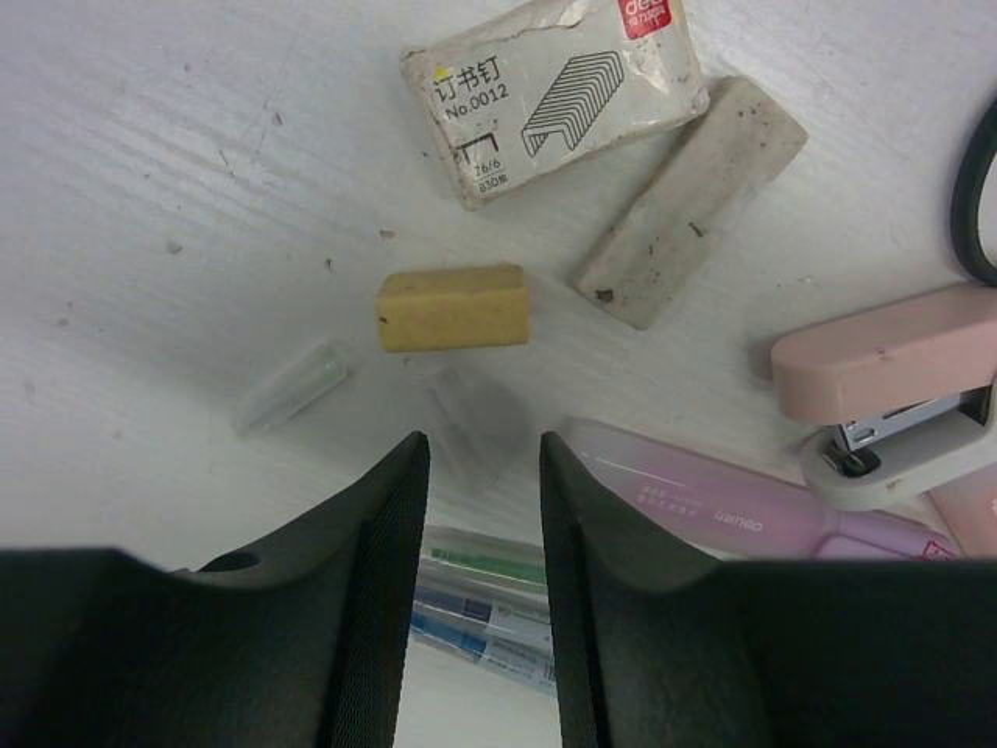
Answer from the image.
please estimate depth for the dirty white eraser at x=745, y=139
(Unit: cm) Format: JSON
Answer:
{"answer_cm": 12.4}
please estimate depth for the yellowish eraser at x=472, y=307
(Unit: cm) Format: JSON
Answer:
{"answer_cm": 12.7}
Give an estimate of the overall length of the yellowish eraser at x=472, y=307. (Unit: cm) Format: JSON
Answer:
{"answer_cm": 3.1}
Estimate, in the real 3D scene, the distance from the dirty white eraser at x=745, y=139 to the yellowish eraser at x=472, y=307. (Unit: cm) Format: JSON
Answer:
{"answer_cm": 6.6}
